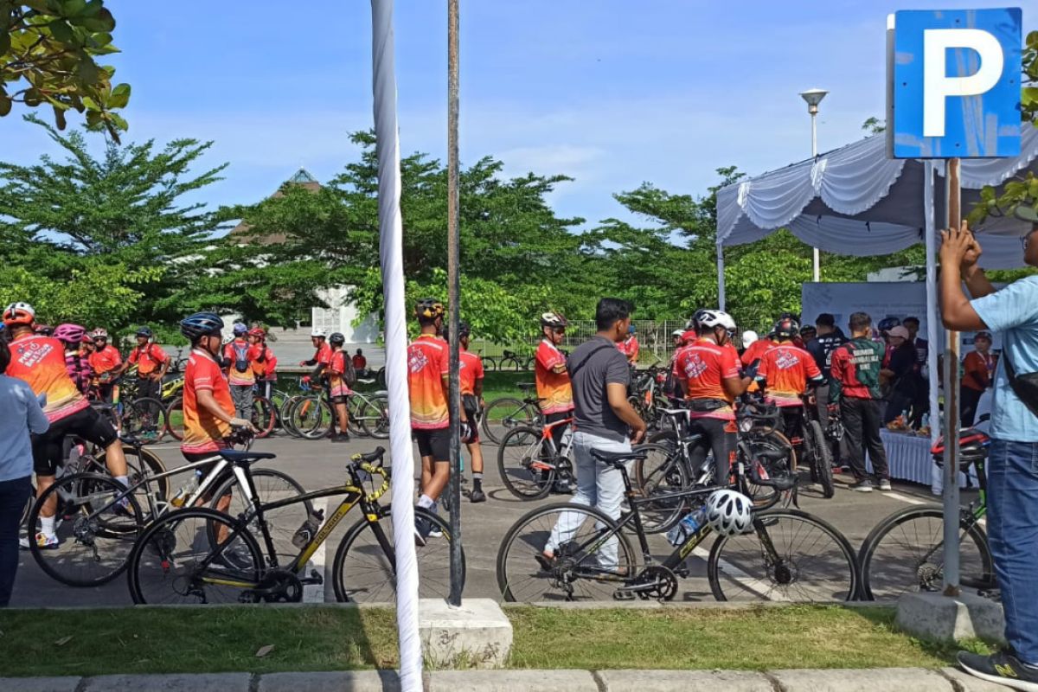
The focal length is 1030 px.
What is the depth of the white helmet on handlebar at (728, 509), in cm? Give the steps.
Edges: (704, 512), (752, 512)
Real span ≈ 26.7 cm
Span in pixels = 752 - 704 = 48 px
Depth = focal length · real span / span in pixels = 1030 · 26.7 / 48 = 572.9 cm
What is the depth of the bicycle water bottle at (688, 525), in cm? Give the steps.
Edges: (668, 542), (704, 510)
Real span ≈ 29.1 cm
Span in pixels = √((704 - 668)² + (542 - 510)²) = 48 px
Depth = focal length · real span / span in pixels = 1030 · 29.1 / 48 = 624.4 cm
